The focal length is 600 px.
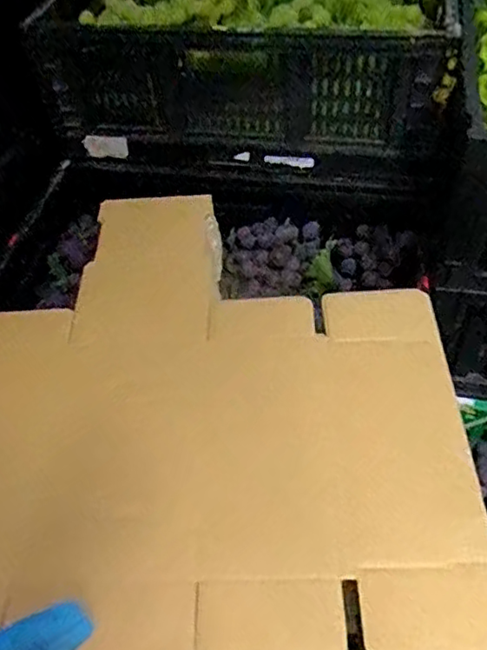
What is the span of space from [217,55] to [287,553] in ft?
2.06

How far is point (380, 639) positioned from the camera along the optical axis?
0.42m

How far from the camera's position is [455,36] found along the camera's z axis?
26.82 inches

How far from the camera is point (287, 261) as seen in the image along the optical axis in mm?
881

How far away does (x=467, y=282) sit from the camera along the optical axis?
725mm

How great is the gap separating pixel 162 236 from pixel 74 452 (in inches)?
9.98

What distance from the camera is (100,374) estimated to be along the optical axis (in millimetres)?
573

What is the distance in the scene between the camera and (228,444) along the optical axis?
21.13 inches

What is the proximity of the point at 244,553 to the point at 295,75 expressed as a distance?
1.916 ft

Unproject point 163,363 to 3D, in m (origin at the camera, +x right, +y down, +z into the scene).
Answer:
(-0.076, 0.037, 0.572)

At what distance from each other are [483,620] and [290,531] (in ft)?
0.47

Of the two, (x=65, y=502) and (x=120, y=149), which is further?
(x=120, y=149)

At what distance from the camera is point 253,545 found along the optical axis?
1.550 feet

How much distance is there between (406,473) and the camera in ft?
1.65

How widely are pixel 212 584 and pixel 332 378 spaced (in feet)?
0.68

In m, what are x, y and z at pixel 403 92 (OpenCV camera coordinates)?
(0.204, -0.296, 0.755)

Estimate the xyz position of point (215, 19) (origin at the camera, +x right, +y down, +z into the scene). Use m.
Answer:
(-0.041, -0.448, 0.860)

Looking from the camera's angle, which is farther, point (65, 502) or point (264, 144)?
point (264, 144)

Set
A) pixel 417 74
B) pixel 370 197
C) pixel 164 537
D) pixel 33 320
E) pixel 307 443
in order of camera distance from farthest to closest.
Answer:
pixel 370 197 > pixel 417 74 > pixel 33 320 > pixel 307 443 > pixel 164 537

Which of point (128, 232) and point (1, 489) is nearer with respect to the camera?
point (1, 489)

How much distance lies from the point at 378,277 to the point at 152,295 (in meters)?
0.38

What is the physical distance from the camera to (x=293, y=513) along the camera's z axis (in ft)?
1.60

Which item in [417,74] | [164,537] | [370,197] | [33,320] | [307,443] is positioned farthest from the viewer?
[370,197]
